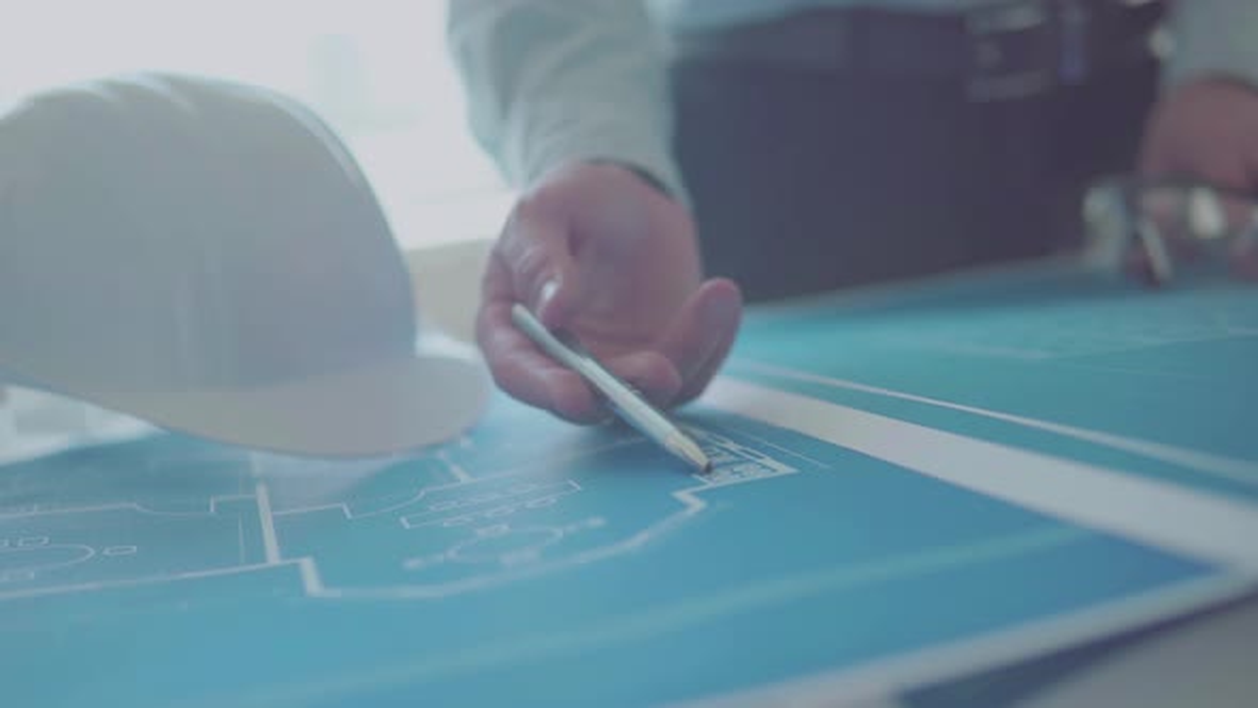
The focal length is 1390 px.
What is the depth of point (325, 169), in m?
0.749
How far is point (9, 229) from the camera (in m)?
0.661
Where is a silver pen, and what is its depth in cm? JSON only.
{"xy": [613, 391], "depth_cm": 63.7}
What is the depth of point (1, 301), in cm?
65.6
